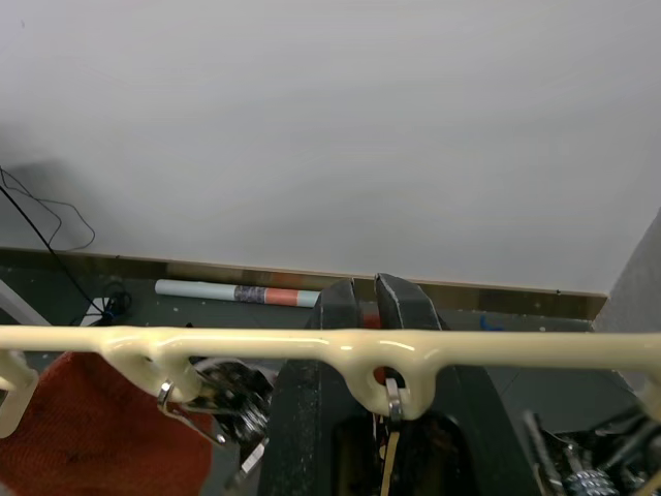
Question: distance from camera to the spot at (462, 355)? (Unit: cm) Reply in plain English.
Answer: That's 6.3 cm.

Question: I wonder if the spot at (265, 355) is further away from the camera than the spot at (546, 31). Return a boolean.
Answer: false

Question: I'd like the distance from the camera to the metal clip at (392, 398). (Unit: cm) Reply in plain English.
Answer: It's roughly 6.2 cm from the lens.

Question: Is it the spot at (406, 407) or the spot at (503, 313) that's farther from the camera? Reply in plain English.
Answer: I'd go with the spot at (503, 313).

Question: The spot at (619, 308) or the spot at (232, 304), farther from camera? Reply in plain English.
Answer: Probably the spot at (232, 304).

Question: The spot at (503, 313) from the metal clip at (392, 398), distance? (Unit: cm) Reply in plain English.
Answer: 103.8 cm or so.

